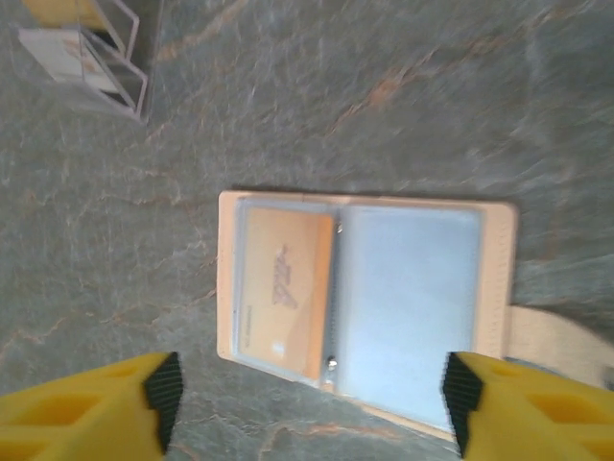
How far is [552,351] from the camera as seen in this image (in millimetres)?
145

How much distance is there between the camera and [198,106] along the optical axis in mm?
244

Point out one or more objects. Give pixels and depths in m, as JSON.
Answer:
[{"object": "open card holder", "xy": [365, 298], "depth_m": 0.181}]

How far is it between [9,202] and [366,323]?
16.86 inches

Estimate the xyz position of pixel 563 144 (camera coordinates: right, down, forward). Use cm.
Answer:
(9.6, -3.2, 14.2)

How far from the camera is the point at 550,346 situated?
0.145 meters

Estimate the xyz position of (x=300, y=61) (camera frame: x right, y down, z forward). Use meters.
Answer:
(-0.005, -0.089, 0.201)

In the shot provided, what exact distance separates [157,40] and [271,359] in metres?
0.228

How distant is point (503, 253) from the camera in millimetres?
150

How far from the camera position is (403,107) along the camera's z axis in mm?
173

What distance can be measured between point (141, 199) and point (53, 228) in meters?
0.143

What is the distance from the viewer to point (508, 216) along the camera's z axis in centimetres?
15.0

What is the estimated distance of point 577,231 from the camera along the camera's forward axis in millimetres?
141

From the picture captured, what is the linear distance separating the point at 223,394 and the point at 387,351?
0.127 meters

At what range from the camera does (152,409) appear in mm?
78

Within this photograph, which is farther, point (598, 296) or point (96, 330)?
point (96, 330)

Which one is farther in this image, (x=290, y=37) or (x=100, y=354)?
(x=100, y=354)

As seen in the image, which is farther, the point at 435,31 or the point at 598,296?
the point at 435,31
